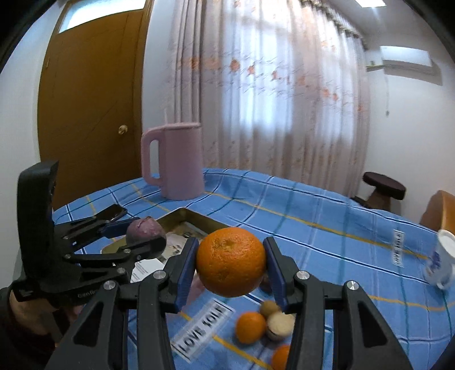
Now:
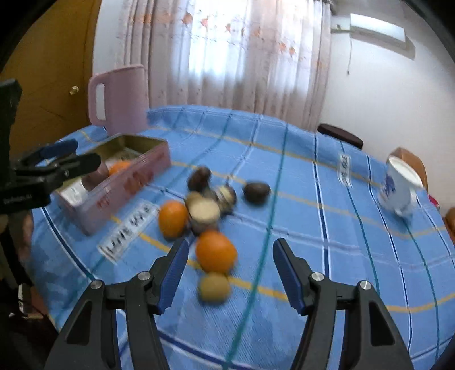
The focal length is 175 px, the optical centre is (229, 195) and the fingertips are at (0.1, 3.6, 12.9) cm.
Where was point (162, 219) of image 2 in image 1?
[240, 327]
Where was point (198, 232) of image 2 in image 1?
[274, 340]
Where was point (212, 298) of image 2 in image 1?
out of view
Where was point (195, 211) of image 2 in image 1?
[274, 325]
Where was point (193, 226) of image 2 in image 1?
[269, 335]
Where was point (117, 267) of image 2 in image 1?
[191, 365]
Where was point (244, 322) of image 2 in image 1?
out of view
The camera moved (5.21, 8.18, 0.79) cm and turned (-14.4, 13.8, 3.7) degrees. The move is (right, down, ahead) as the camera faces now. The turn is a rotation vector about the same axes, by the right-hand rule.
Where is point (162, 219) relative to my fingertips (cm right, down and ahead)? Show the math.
Match in image 1: (240, 327)
Lens distortion: too large to triangulate
Estimated depth ≈ 17.4 cm
Right of the camera ≈ -7.1 cm
Down from the camera ≈ 2.5 cm
From the fingertips = (right, down, depth) - fingertips = (-7.1, 2.5, 17.4) - (0.1, 3.6, 12.9) = (-7.2, -1.1, 4.5) cm
If I closed now, would that point be between the fingertips? no
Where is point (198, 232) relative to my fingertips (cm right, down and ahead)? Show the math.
Match in image 1: (274, 340)
Lens distortion: too large to triangulate
Estimated depth ≈ 18.2 cm
Right of the camera = (x - centre x) * depth / focal length = (198 - 229) * 18.2 / 175 = -3.2 cm
Down from the camera = (y - centre y) * depth / focal length = (232 - 195) * 18.2 / 175 = 3.8 cm
From the fingertips = (right, down, depth) - fingertips = (-3.2, 3.8, 18.2) - (0.1, 3.6, 12.9) = (-3.3, 0.2, 5.3) cm
If I closed now, would that point be between the fingertips? no
